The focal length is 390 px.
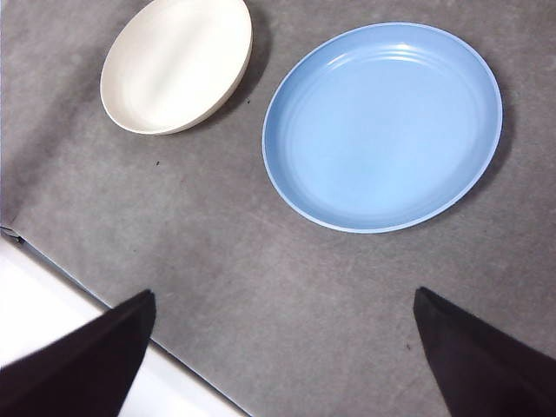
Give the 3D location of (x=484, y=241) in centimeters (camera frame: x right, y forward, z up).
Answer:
(15.1, 29.8, -2.6)

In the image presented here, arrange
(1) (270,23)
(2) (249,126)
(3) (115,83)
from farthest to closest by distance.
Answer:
1. (3) (115,83)
2. (1) (270,23)
3. (2) (249,126)

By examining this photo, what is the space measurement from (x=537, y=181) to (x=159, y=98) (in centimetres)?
38.8

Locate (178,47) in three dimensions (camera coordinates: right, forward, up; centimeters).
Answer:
(-13.1, 48.4, 19.7)

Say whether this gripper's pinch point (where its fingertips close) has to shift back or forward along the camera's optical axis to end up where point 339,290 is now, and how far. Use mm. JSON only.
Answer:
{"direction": "forward", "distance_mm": 201}

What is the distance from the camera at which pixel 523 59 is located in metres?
0.332

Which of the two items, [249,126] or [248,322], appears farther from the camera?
[249,126]

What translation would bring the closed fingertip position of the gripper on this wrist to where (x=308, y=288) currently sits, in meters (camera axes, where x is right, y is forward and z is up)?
(0.019, 0.210, -0.040)

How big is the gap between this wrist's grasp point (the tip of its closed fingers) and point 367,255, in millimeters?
213

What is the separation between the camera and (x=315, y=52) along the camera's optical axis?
382 mm

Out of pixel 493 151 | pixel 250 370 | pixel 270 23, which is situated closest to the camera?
pixel 493 151

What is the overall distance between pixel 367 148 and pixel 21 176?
442 millimetres

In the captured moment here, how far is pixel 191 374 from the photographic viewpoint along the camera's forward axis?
0.345 metres

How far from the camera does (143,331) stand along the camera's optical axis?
11.4cm

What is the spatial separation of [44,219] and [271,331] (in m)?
0.319

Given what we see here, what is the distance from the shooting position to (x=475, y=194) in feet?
1.019

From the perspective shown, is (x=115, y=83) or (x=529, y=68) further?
(x=115, y=83)

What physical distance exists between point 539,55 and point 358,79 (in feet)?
0.496

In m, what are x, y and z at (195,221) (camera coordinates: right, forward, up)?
(-0.090, 0.394, -0.015)

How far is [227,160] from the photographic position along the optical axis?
15.96 inches

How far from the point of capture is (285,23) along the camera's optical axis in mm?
437

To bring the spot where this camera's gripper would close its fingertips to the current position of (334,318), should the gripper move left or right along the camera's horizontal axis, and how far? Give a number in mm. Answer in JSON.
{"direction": "right", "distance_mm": 39}

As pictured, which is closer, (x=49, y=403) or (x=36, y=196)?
(x=49, y=403)

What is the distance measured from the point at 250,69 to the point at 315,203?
7.24 inches

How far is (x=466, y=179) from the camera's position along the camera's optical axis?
0.301m

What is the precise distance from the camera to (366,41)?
376 mm

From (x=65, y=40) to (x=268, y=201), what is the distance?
0.435 metres
